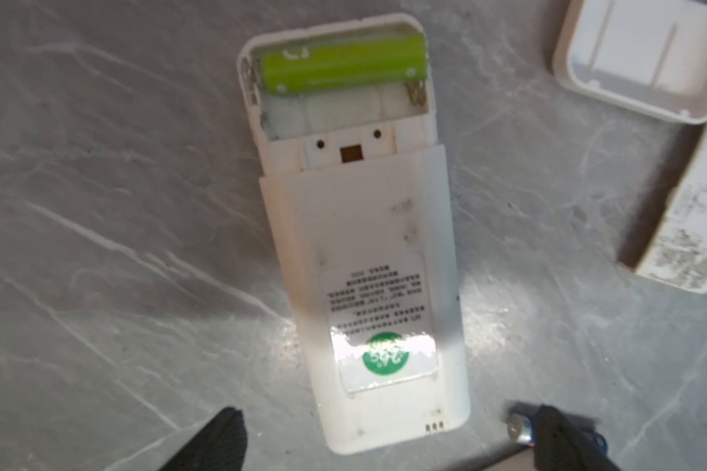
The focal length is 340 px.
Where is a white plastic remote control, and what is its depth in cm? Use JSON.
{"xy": [363, 227], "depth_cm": 10.2}
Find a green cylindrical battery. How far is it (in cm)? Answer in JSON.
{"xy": [341, 64], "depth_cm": 9.2}
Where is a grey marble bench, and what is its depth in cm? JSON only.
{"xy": [71, 197], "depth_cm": 10.6}
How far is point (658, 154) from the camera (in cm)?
12.2
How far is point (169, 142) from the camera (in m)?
0.105
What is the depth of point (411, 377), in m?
0.114
